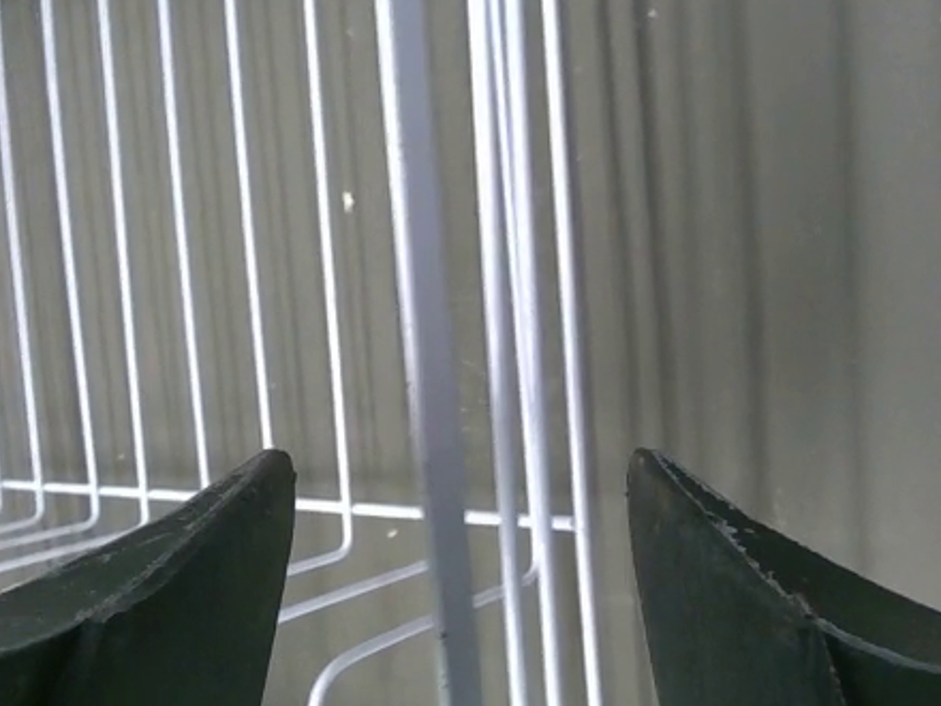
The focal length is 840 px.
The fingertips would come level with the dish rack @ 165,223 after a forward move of 15.1 cm.
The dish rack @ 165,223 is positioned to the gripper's left.
